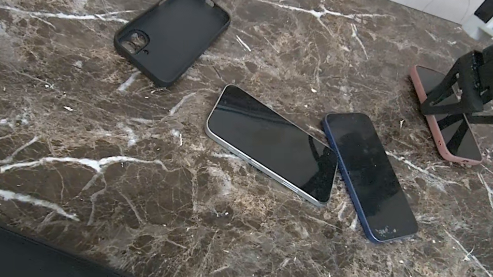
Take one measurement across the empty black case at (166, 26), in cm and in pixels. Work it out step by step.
Physical size ≈ 7.7 cm
Endpoints: (148, 9), (198, 57)
Apparent size = √((198 − 148)² + (57 − 9)²) = 69 px
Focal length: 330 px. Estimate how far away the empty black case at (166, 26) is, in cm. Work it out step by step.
Depth = focal length × physical size ÷ apparent size = 330 × 7.7 ÷ 69 = 36.8 cm
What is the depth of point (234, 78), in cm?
37.1
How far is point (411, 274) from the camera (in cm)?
33.2
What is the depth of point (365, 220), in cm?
33.5
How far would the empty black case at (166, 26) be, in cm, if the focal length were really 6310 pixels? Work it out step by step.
Depth = focal length × physical size ÷ apparent size = 6310 × 7.7 ÷ 69 = 704.2 cm
